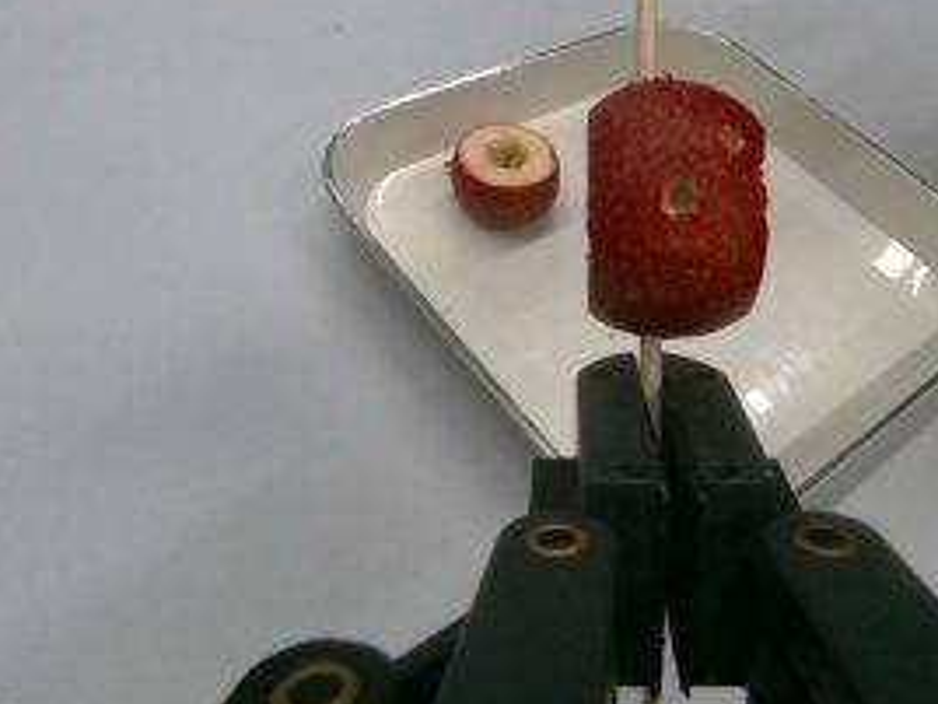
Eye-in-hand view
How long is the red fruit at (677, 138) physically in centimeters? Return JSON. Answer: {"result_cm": 2.9}
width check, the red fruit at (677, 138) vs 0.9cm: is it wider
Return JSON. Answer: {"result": true}
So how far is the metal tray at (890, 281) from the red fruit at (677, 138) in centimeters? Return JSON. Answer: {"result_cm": 16.2}
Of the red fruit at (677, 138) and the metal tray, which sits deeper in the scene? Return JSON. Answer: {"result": "metal tray"}
